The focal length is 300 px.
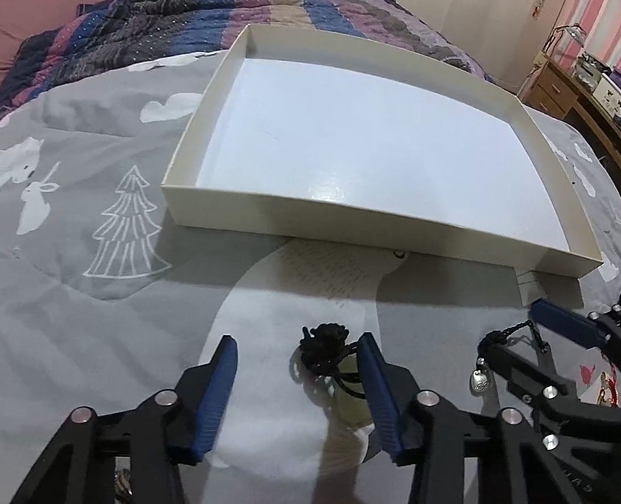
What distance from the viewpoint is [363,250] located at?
0.541 ft

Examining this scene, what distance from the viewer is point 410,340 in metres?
0.143

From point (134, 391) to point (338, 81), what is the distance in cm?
29.1

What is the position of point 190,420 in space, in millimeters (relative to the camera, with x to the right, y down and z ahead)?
(-31, 43, 63)

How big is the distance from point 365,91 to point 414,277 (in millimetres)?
190

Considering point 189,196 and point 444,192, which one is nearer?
point 189,196

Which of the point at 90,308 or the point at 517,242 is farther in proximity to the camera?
the point at 517,242

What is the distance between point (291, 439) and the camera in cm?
11.3

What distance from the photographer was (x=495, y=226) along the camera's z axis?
195mm

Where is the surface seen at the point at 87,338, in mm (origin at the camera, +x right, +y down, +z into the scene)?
(-113, 42, 115)

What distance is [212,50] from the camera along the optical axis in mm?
705

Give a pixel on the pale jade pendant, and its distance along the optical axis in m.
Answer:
(351, 403), 0.121 m

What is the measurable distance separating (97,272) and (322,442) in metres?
0.145

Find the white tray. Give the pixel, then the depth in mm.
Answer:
(372, 236), 155 mm

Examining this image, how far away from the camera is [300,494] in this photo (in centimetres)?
10.0

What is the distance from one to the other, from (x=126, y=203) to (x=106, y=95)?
153 mm

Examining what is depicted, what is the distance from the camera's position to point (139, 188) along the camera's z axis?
0.162m

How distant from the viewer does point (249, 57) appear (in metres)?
0.257

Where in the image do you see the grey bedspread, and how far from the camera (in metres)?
(54, 299), 0.119 metres

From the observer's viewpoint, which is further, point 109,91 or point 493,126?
point 493,126
